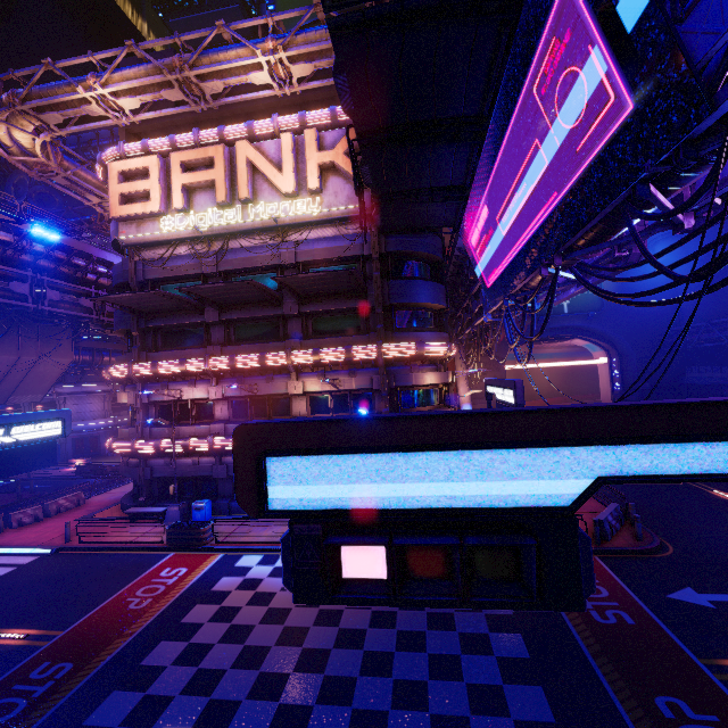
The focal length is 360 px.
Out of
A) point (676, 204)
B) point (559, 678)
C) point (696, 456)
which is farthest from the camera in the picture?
point (559, 678)

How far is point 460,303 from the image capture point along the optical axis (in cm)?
3456

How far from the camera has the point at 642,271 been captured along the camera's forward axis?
3822 cm

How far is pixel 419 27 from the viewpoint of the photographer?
8.50 m

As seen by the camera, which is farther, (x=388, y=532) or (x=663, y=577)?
(x=663, y=577)

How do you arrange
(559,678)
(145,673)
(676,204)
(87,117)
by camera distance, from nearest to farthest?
(676,204) < (559,678) < (145,673) < (87,117)

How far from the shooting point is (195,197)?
21.5m

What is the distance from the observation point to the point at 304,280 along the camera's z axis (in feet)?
59.3

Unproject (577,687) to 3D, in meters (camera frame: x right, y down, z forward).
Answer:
(5.17, 7.85, 8.83)

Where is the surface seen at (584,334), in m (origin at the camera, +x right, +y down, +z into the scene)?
(25.21, -3.32, 41.69)

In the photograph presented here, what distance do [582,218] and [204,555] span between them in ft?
64.2

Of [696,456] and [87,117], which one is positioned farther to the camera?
[87,117]

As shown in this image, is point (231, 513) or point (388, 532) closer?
point (388, 532)

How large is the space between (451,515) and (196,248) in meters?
23.6

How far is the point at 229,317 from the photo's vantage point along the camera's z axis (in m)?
22.1

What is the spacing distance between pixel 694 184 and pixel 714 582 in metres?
13.1

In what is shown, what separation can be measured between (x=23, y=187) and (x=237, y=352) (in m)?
51.5

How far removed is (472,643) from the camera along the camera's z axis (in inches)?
413

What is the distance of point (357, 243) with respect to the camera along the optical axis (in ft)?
69.1

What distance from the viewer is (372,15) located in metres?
8.12

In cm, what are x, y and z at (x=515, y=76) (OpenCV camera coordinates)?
(355, -671, 850)

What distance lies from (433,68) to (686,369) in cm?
4153

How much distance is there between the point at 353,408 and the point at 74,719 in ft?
50.4
